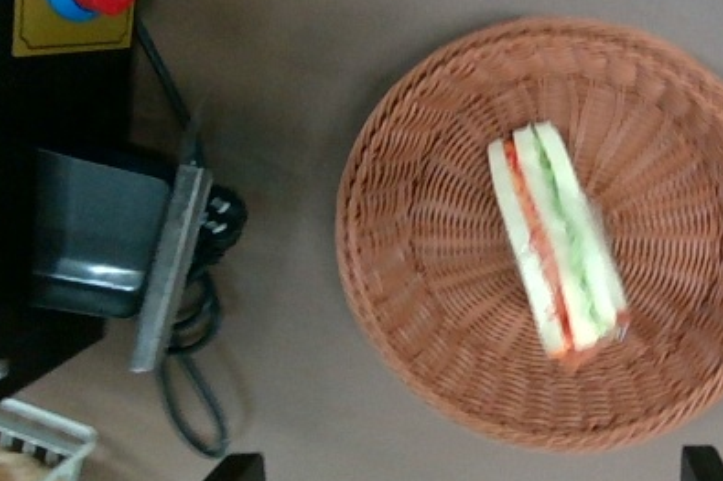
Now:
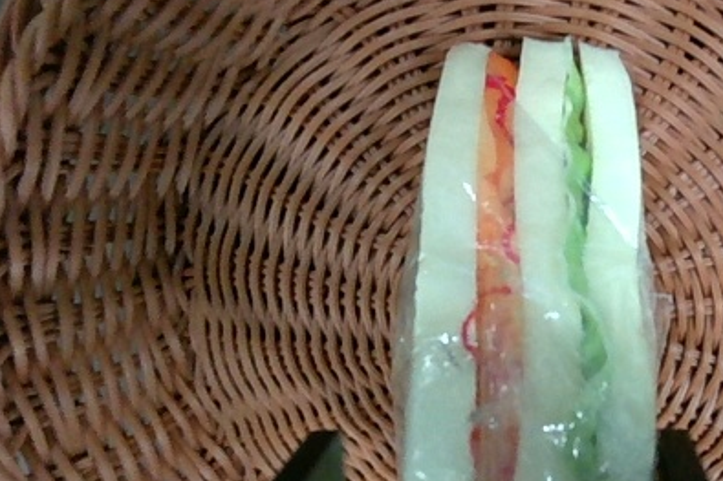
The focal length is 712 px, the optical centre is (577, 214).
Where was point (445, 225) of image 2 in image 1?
[511, 214]
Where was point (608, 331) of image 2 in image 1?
[574, 227]
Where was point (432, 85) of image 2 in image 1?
[486, 157]
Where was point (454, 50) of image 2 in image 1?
[489, 145]
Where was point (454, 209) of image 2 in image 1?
[512, 207]
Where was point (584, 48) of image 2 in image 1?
[536, 125]
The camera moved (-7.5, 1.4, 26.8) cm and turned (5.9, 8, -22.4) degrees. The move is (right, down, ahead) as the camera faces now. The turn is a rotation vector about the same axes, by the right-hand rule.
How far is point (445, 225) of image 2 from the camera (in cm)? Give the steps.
Same point in image 1: (511, 214)
Lens distortion: small
With the camera's turn undone = (511, 214) rotated by (-5.9, -8, 22.4) degrees = (402, 241)
Disparity in x = 402 − 445 = -43 px
Pixels from centre = 402 − 577 = -175 px
Depth = (focal length × move right − pixels from centre × move ahead) ÷ disparity = (712 × (-7.5) − (-175) × 26.8) ÷ (-43) = (-5340 − (-4690)) ÷ (-43) = -650 ÷ (-43) = 15.1 cm
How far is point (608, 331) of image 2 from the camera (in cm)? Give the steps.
Same point in image 1: (574, 227)
Lens distortion: small
With the camera's turn undone = (574, 227) rotated by (-5.9, -8, 22.4) degrees = (457, 278)
Disparity in x = 457 − 608 = -151 px
Pixels from centre = 457 − 577 = -120 px
Depth = (focal length × move right − pixels from centre × move ahead) ÷ disparity = (712 × (-7.5) − (-120) × 26.8) ÷ (-151) = (-5340 − (-3216)) ÷ (-151) = -2124 ÷ (-151) = 14.1 cm
